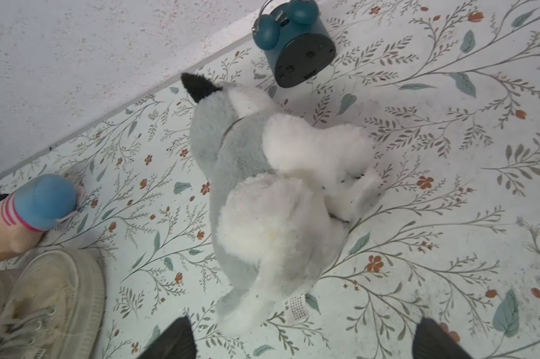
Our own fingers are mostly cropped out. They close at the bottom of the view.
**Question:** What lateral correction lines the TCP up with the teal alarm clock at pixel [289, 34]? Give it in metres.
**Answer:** Left: 0.020m

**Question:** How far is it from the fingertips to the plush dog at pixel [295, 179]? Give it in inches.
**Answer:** 4.4in

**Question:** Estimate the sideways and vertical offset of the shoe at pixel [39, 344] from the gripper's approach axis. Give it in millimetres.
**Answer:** Left: 294mm, down: 208mm

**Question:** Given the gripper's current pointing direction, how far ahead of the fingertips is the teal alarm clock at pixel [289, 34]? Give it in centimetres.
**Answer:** 29.5cm

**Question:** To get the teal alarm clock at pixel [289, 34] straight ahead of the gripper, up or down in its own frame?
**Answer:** Up

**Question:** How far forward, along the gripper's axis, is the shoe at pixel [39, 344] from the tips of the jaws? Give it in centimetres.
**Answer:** 13.6cm

